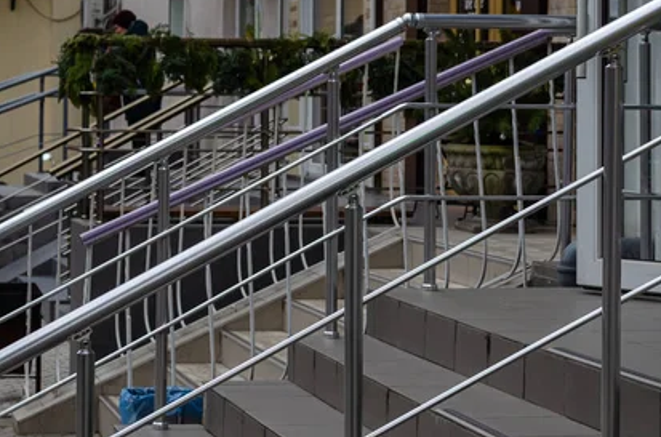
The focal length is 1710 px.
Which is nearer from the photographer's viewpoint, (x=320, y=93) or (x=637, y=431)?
(x=637, y=431)

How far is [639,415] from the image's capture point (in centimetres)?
403

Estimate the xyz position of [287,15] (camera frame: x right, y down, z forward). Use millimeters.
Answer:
(-383, -1807, 15293)

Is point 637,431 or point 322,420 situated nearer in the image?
point 637,431

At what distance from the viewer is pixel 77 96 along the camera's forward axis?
921cm

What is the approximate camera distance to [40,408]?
8019 millimetres

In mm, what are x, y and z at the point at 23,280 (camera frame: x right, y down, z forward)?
(-1647, 335, 9231)

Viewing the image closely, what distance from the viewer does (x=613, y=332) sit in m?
3.73

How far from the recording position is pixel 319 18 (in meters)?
14.6

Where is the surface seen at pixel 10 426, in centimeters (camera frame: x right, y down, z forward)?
(-155, 101, 832)

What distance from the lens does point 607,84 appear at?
3.84 m

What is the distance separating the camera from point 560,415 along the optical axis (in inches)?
173

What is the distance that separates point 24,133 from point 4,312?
12.5 meters

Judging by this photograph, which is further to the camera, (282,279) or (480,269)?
(282,279)

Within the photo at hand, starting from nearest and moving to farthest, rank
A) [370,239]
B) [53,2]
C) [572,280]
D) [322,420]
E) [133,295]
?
[133,295] < [322,420] < [572,280] < [370,239] < [53,2]

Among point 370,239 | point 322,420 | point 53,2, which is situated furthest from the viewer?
point 53,2

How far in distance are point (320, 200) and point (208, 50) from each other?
5.55 m

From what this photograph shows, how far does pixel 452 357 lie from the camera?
5214 millimetres

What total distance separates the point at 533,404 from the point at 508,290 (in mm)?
1464

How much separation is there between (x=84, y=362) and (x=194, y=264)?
0.30 meters

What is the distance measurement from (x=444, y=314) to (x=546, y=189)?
4.29m

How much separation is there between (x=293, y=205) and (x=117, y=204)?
732 centimetres

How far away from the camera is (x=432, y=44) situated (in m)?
6.39
